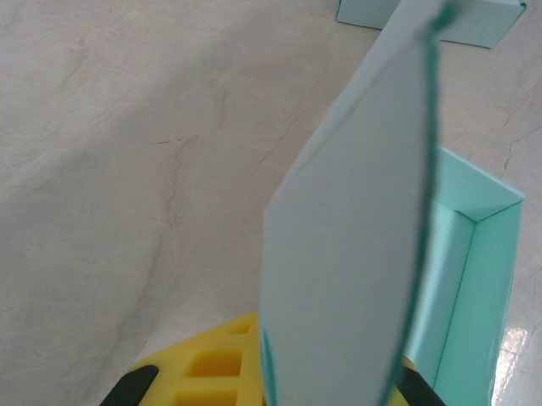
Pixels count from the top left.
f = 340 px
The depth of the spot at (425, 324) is 20.3 cm.
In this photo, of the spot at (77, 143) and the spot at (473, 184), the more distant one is the spot at (77, 143).
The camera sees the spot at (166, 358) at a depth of 6.5 cm.
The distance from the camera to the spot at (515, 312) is 21.2 cm.
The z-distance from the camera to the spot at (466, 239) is 22.7 cm.
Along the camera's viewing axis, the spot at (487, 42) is 30.8 cm out.
